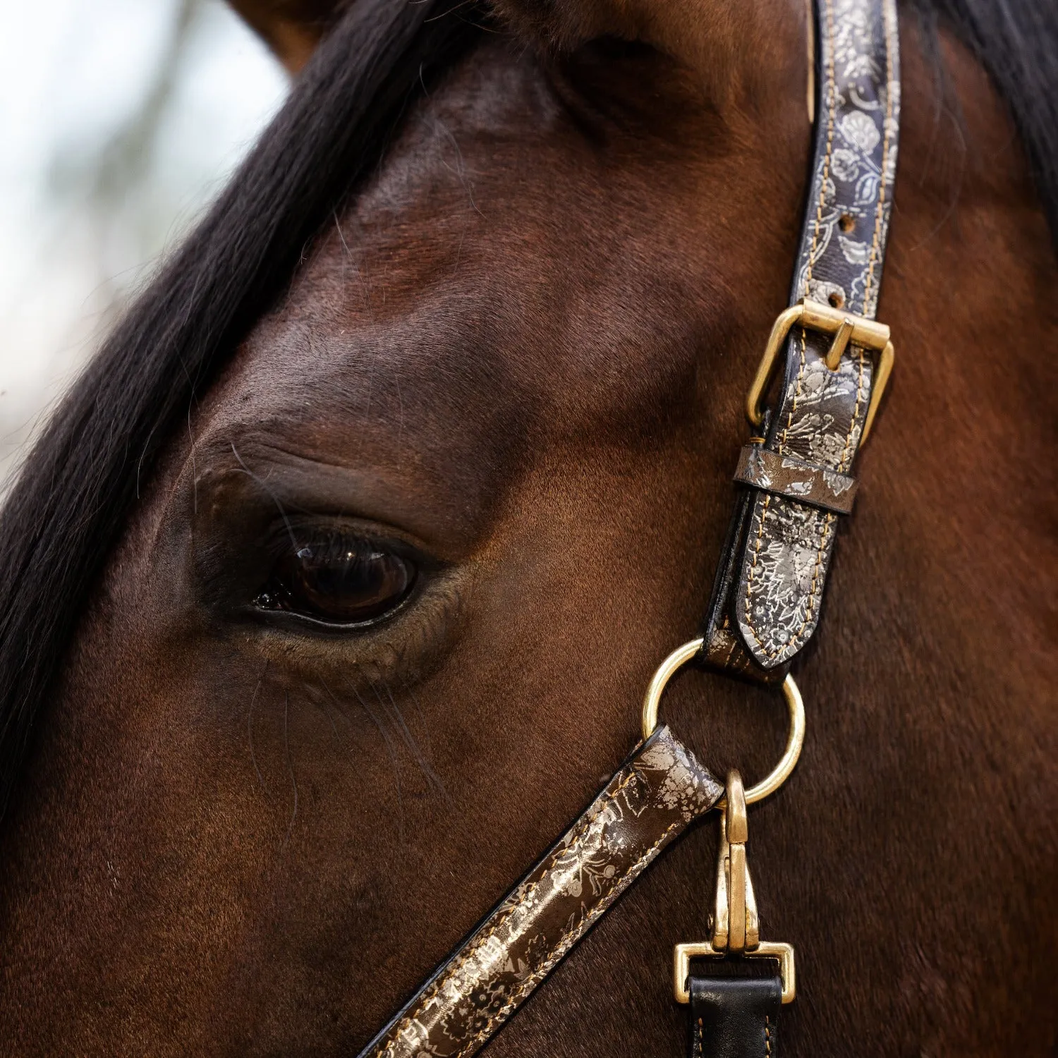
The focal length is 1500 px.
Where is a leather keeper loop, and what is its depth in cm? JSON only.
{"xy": [795, 479], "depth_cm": 43.4}
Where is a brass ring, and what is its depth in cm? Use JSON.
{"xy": [787, 693], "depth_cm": 43.8}
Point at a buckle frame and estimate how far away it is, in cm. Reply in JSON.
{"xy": [839, 343], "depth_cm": 43.8}
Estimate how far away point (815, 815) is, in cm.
43.9
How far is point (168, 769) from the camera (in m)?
0.429
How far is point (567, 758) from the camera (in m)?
0.433
